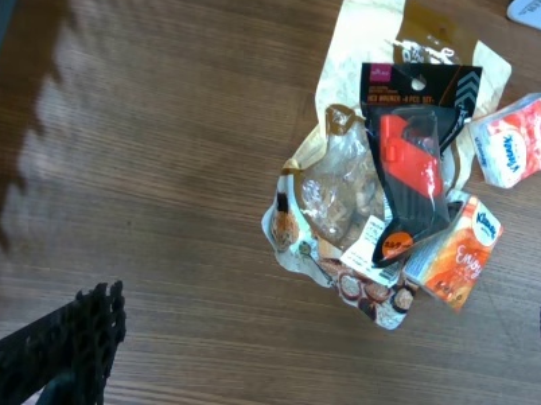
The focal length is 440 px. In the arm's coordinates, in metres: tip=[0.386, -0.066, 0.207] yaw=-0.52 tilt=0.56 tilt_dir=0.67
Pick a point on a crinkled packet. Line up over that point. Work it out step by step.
Crinkled packet: at (322, 224)
Where the gripper would land: (257, 230)
Error right in the picture ≈ 0.040 m
Error up in the picture ≈ 0.006 m
Picture right, in the arm's axes = (cos(yaw), sin(yaw)) = (cos(-0.52), sin(-0.52)) = (0.868, -0.497)
Picture up, in the arm's axes = (-sin(yaw), cos(yaw)) = (0.497, 0.868)
Move = error right × picture right + error up × picture up = 0.040 × (0.868, -0.497) + 0.006 × (0.497, 0.868) = (0.038, -0.015) m
Target = tip + move = (0.386, -0.066) + (0.038, -0.015) = (0.424, -0.081) m
Distance to move = √(0.038² + (-0.015)²) = 0.041 m
Lined up to begin with (within 0.02 m)? 0.041 ≥ 0.02, so no
